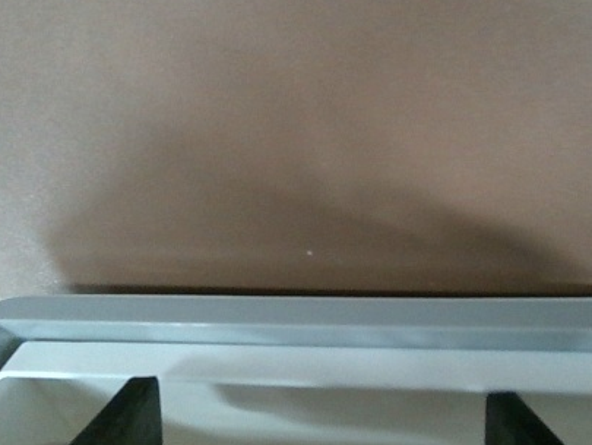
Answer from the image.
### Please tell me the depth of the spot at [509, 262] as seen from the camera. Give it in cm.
15cm

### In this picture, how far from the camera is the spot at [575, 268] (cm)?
14cm

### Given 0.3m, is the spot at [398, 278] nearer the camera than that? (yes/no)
yes

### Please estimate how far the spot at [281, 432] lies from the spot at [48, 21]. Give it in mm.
125mm

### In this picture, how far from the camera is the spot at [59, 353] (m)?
0.18m

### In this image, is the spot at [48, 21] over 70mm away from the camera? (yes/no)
yes

